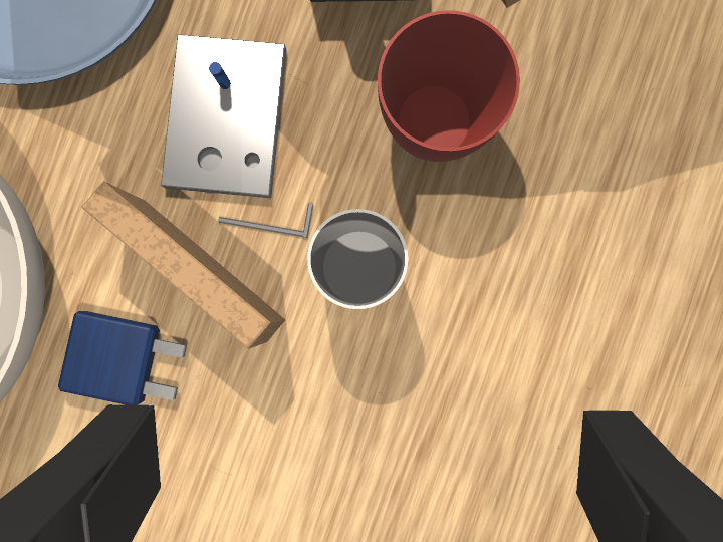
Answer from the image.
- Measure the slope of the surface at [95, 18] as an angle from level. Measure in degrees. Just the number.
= 0
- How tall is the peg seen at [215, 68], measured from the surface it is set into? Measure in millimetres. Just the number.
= 25
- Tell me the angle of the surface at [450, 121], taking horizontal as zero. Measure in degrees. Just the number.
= 0
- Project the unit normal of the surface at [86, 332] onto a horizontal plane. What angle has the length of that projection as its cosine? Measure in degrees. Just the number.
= 90
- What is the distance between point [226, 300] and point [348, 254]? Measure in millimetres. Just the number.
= 81
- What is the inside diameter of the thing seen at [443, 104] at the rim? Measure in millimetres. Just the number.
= 59
